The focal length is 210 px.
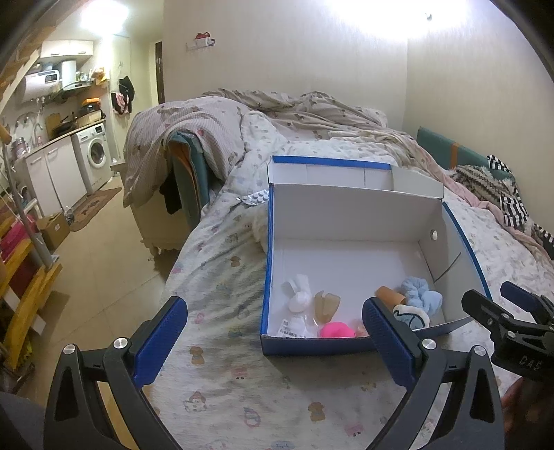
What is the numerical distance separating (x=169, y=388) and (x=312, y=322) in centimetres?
22.4

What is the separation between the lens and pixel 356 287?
332mm

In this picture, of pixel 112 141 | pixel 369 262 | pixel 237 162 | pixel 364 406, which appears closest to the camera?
pixel 364 406

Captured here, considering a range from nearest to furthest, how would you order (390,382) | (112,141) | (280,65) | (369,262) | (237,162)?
(390,382) → (369,262) → (237,162) → (280,65) → (112,141)

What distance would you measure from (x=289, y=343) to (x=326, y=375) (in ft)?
0.351

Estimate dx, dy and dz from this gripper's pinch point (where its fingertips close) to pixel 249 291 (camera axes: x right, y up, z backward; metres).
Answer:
(-0.042, -0.059, -0.217)

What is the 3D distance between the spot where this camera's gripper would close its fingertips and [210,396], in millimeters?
200

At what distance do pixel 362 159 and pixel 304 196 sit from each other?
70.5 cm

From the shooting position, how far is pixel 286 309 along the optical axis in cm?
31.0

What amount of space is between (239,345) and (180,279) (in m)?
0.166

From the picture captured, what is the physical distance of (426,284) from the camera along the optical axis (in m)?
0.289

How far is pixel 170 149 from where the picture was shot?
472 millimetres

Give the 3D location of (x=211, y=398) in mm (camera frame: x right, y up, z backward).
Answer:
(-79, -204, -201)

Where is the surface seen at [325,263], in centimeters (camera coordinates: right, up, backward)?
(9.1, -5.0, -36.7)

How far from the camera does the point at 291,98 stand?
1.324 m

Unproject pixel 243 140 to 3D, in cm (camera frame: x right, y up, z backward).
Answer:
(-13.8, 41.9, -86.7)

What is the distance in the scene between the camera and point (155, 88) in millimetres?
2565

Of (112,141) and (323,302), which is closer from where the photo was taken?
(323,302)

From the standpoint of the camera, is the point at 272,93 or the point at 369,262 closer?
the point at 369,262

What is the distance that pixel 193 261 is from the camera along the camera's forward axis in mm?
387

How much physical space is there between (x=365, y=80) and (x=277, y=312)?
1.857 metres

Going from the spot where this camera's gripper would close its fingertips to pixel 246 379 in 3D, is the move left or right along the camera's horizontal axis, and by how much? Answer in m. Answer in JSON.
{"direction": "left", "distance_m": 0.036}

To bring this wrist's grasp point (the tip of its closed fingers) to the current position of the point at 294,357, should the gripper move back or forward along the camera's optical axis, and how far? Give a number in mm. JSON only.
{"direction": "forward", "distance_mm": 124}

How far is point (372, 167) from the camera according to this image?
1.719 ft

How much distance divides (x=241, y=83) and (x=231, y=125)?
33.65 inches

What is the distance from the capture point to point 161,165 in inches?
21.17
